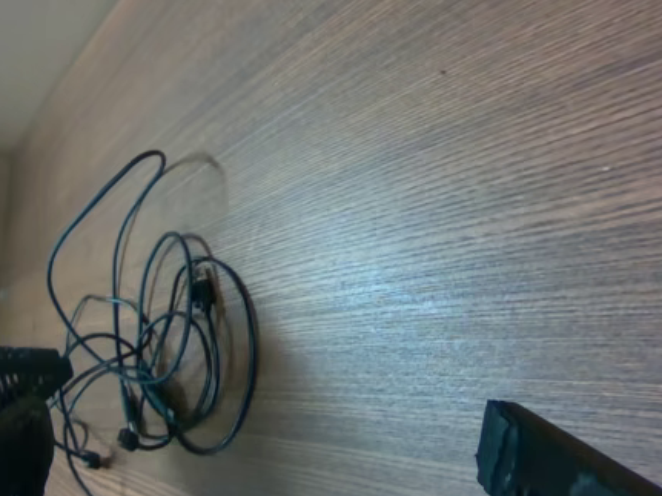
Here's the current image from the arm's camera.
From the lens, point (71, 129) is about 615mm away.
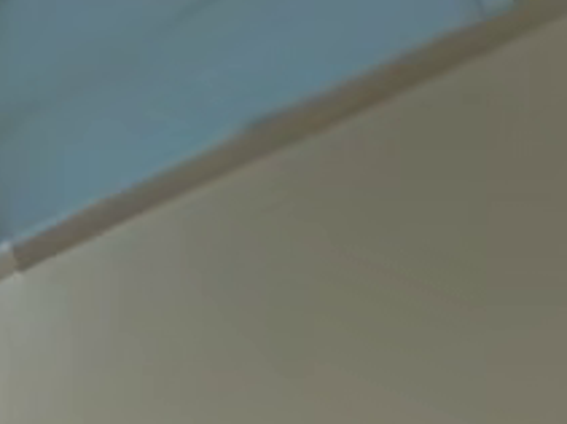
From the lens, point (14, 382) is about 927mm away.
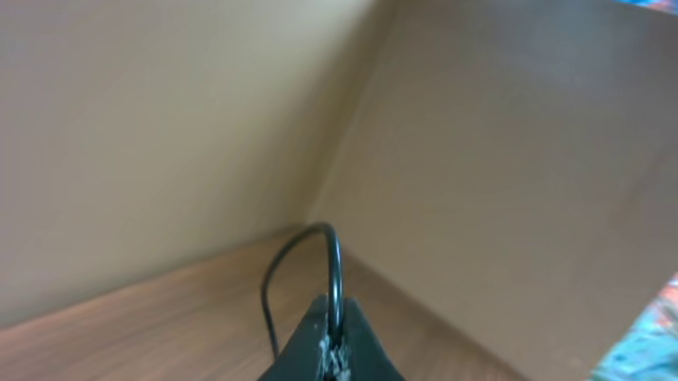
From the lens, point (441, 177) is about 861mm away.
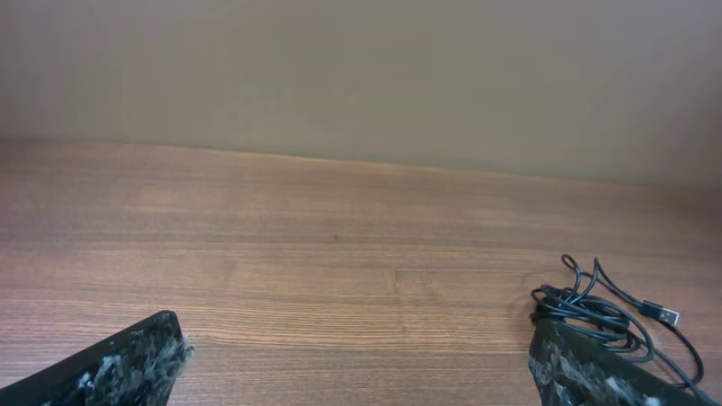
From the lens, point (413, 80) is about 582mm away.
